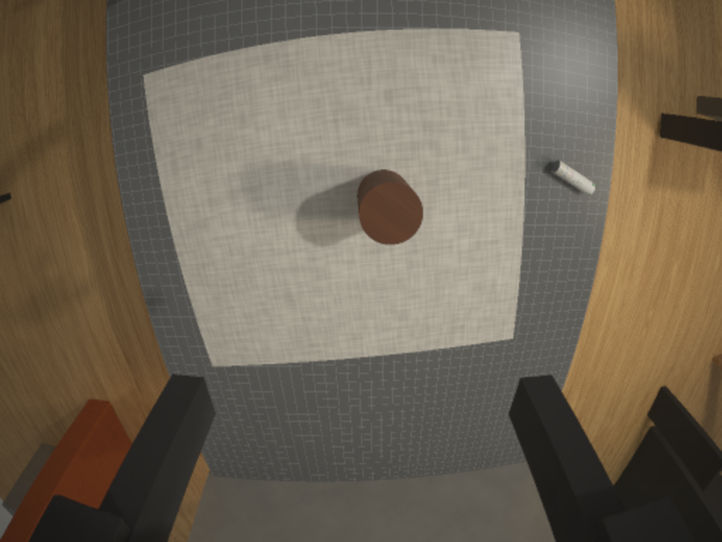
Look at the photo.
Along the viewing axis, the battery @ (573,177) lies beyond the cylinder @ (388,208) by 0.056 m.
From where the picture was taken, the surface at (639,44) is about 0.994 m away.
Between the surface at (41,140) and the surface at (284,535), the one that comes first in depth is the surface at (284,535).
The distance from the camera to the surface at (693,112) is 1.088 m.
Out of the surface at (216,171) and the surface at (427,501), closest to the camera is the surface at (216,171).
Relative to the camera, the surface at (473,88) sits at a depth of 0.378 m.
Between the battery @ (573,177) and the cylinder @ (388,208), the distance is 0.250 m.
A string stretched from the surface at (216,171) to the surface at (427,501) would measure 0.636 m.
